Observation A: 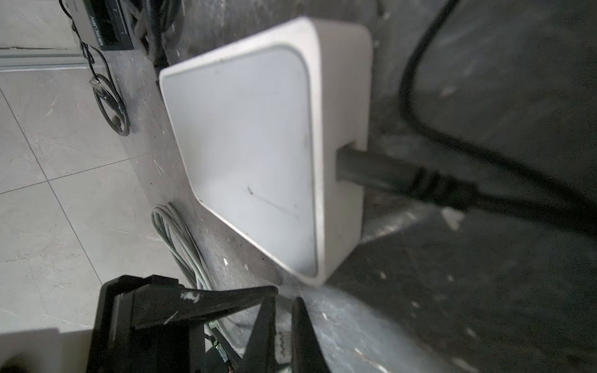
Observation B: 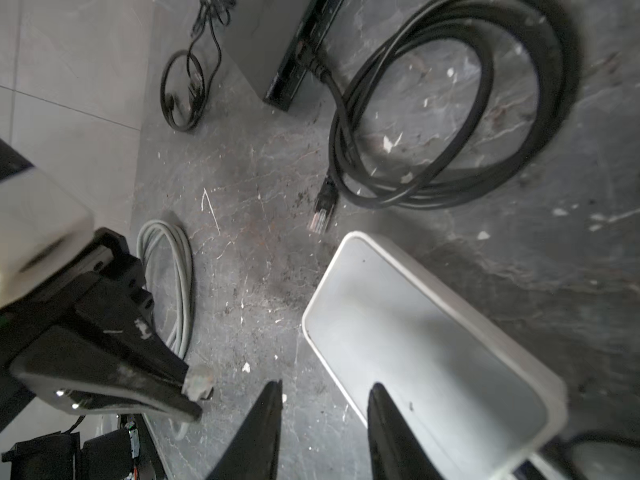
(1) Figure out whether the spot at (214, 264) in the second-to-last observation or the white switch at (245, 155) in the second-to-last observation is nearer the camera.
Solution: The white switch at (245, 155) in the second-to-last observation
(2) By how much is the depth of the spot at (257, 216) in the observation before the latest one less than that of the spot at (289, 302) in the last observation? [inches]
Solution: 4.9 inches
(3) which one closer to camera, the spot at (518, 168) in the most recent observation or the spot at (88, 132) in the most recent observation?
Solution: The spot at (518, 168) in the most recent observation
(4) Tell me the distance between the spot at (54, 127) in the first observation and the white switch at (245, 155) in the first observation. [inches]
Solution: 31.3 inches
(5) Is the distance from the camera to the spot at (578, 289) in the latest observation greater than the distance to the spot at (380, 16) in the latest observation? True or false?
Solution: False
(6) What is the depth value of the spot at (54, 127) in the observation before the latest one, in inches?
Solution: 22.1 inches
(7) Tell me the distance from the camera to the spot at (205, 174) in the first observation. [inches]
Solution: 4.0 inches
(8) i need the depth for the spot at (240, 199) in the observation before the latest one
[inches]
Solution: 3.3 inches
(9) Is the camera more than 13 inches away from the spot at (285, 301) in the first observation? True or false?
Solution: False
